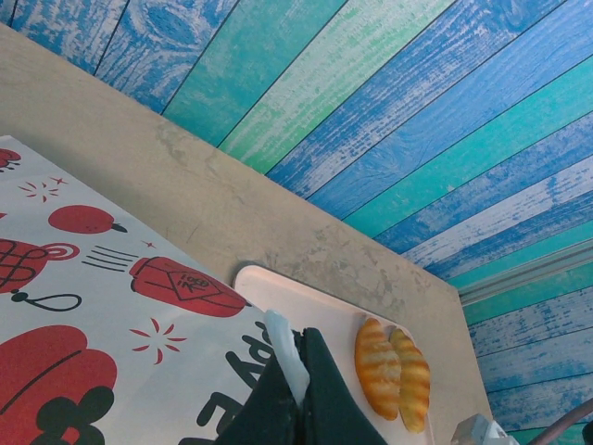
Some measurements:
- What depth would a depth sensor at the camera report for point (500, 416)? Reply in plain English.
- The distance between the lens and point (500, 416) is 30.7 inches.
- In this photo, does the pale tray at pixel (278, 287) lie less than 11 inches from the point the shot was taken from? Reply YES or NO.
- NO.
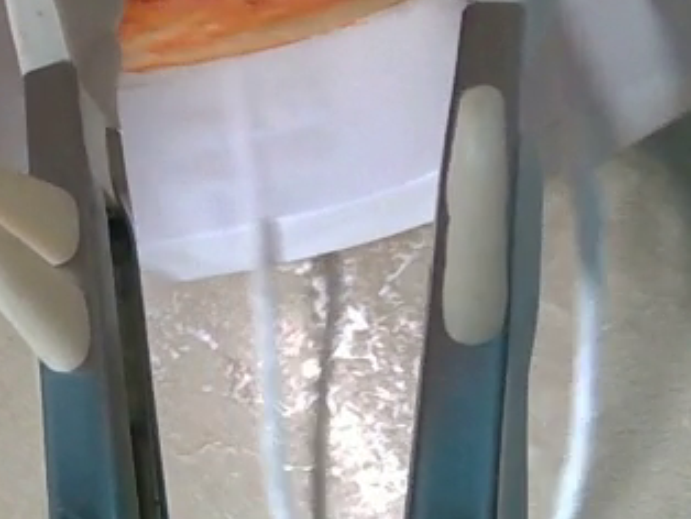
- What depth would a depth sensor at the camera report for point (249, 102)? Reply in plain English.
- The distance between the lens and point (249, 102) is 8.0 inches.
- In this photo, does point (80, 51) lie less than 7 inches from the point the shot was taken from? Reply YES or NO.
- YES.
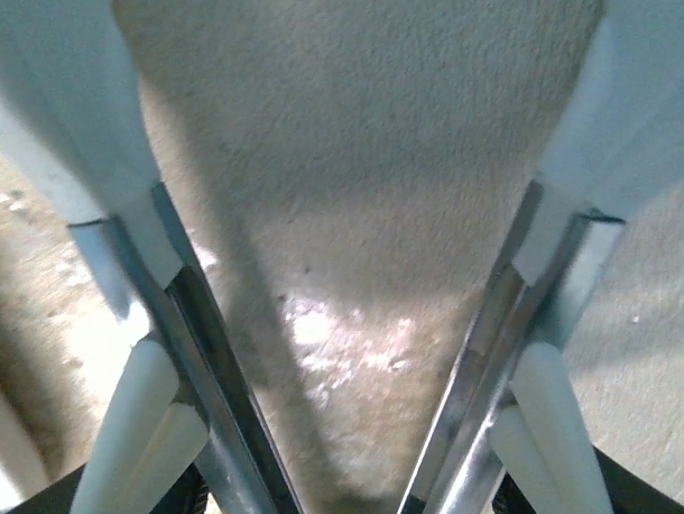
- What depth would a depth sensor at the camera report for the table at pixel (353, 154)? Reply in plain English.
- The distance between the lens and the table at pixel (353, 154) is 2.9 inches.
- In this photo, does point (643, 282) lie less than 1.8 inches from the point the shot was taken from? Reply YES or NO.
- NO.
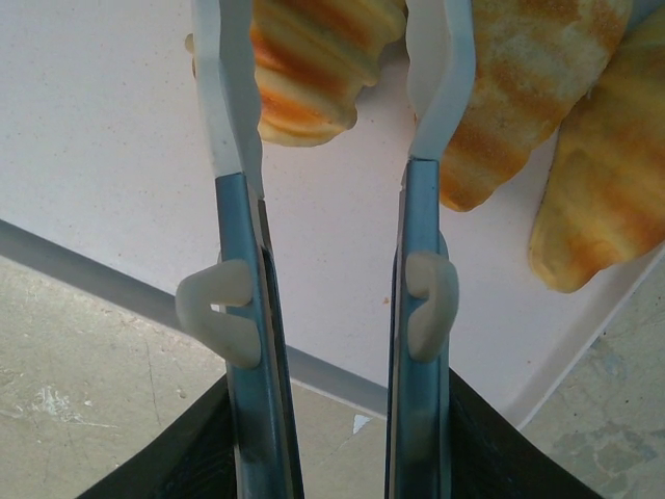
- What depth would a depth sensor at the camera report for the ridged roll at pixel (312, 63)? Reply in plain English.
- The distance between the lens and the ridged roll at pixel (312, 63) is 5.2 inches.
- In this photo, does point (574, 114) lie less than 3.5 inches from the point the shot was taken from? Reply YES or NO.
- NO.
